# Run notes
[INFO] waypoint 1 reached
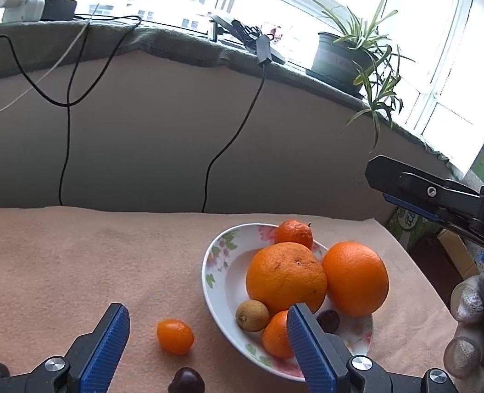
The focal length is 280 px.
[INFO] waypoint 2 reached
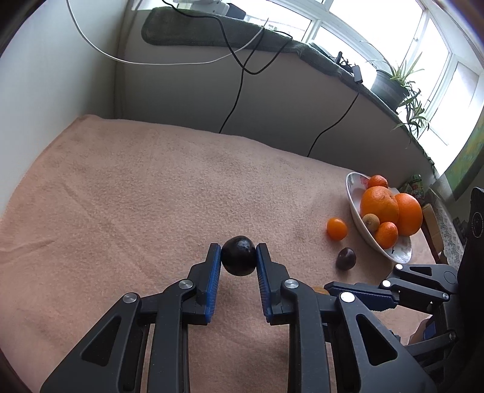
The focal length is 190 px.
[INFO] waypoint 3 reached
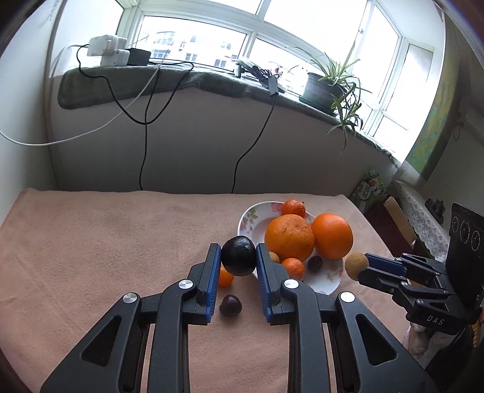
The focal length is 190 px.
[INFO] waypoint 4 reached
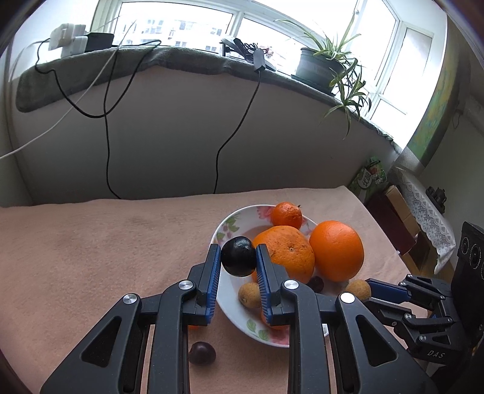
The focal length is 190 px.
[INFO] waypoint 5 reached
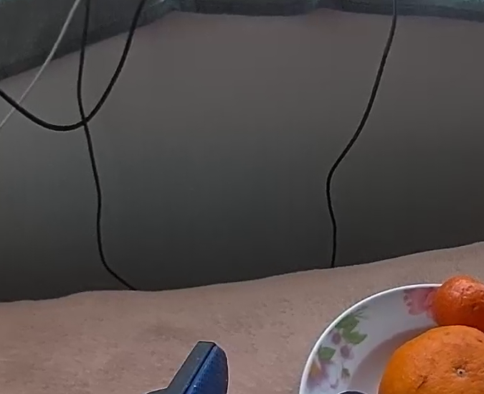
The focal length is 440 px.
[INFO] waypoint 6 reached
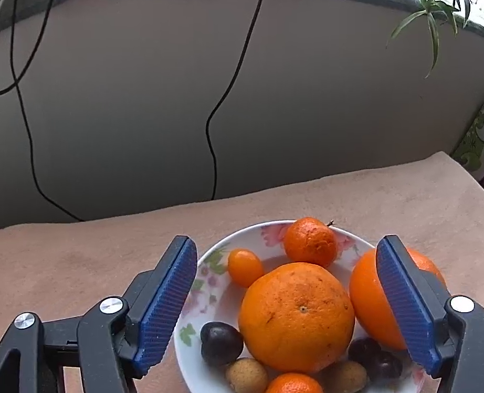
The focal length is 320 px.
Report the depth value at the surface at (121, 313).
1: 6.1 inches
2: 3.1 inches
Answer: 2
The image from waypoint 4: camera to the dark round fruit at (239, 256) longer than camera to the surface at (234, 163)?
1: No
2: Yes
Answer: 1
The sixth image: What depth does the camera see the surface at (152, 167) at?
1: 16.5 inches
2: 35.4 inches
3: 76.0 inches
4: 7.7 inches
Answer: 1
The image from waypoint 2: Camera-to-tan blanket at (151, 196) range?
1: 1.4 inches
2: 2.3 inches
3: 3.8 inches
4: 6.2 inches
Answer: 4
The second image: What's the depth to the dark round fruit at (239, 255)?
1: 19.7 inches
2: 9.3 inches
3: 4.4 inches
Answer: 3
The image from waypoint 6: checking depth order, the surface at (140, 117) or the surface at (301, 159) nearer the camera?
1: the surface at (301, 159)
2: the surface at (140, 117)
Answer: 2
